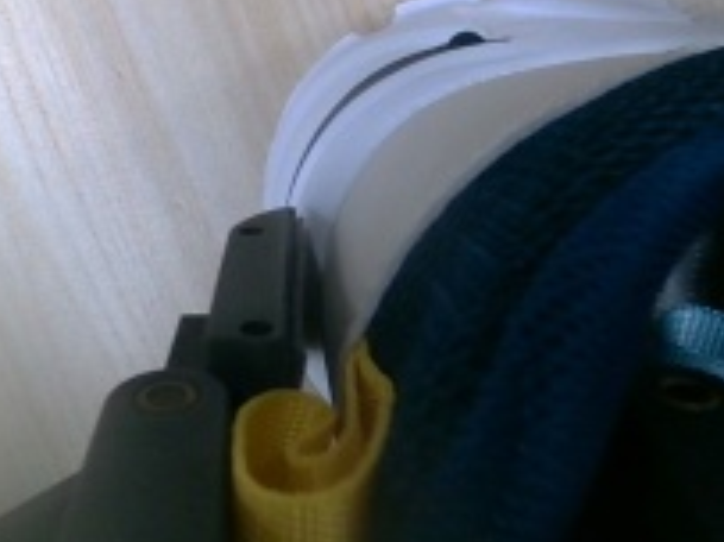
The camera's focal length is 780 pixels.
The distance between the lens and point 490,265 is 0.070 metres.
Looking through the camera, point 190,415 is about 0.070 metres away.
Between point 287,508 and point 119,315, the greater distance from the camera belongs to point 119,315.
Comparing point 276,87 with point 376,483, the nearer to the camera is point 376,483.
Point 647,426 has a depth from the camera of 0.070 metres.
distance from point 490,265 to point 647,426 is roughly 0.019 metres
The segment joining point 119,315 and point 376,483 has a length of 0.107 metres.
